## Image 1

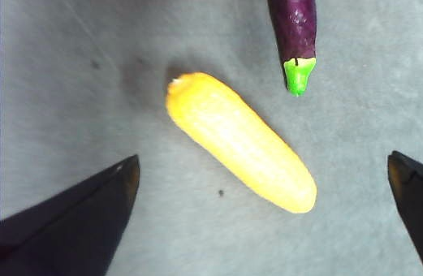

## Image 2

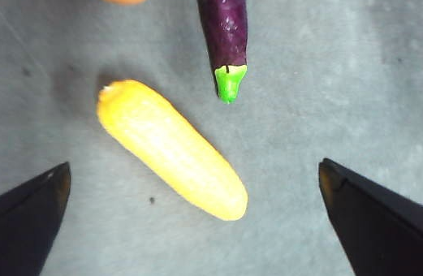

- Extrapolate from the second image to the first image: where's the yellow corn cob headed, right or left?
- Right.
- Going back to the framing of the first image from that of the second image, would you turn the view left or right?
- Left.
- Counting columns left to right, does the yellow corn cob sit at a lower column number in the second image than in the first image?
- Yes.
